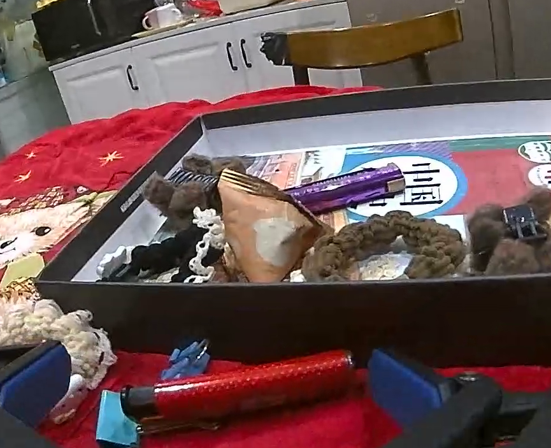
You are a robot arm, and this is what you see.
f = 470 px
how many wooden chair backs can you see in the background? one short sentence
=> There is one wooden chair back.
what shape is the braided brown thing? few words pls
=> a round ring
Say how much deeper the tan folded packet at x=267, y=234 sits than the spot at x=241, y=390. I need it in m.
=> 0.059 m.
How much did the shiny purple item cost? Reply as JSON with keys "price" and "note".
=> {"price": null, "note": "can't tell the price from a photo"}
